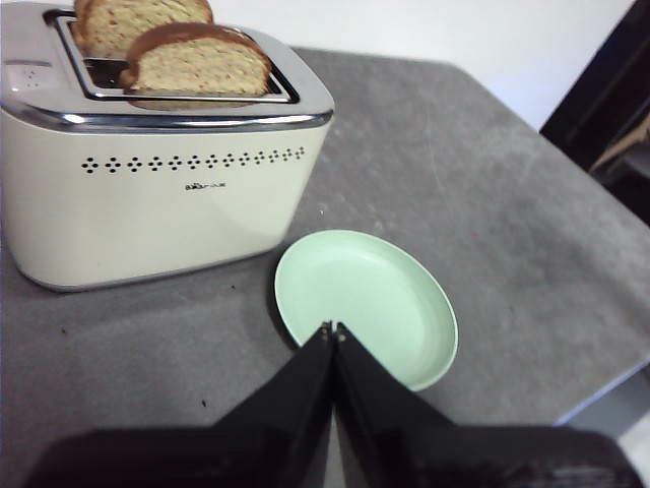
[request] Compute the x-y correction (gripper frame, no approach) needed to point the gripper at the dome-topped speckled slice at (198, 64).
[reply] The gripper should go 9.2 cm left and 7.6 cm up.
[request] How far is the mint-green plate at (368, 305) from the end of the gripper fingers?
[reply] 36.3 cm.
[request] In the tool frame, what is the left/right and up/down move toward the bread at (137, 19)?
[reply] To line the gripper up with the bread at (137, 19) in its own frame, it should move 14.3 cm left and 10.7 cm up.
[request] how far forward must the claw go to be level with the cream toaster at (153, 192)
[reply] It's 21.9 cm.
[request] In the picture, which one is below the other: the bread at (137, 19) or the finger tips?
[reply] In the picture, the finger tips are below the bread at (137, 19).
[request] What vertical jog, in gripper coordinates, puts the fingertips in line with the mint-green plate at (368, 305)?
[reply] In gripper coordinates, the vertical correction needed to align with the mint-green plate at (368, 305) is 16.1 cm down.
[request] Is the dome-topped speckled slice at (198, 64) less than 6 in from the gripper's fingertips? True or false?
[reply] false
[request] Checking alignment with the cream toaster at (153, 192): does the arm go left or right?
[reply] left
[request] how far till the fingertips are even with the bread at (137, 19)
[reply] It's 26.0 cm.
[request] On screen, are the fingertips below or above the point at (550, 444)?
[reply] The fingertips appear above the point at (550, 444) in the photo.
